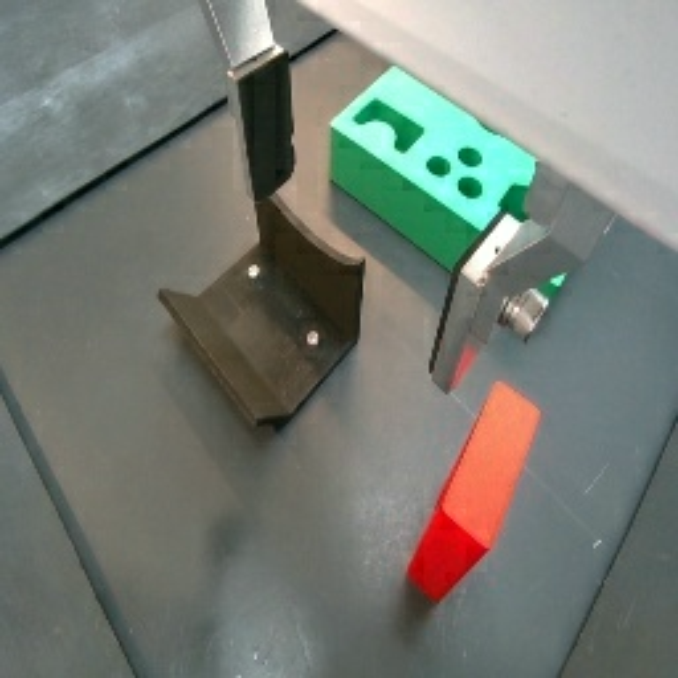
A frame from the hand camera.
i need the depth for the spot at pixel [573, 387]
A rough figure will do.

Approximately 0.33 meters.

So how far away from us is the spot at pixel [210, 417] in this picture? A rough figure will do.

Approximately 0.32 meters.

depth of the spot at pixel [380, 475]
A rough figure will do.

Approximately 0.30 meters.

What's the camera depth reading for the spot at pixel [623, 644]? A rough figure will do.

Approximately 0.23 meters.

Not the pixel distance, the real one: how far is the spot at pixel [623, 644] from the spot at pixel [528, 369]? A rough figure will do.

Approximately 0.15 meters.

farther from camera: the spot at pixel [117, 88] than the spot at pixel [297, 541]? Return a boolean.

True

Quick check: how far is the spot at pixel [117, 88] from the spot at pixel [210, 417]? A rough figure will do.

Approximately 0.30 meters.

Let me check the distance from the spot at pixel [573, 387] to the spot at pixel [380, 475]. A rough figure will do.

Approximately 0.17 meters.

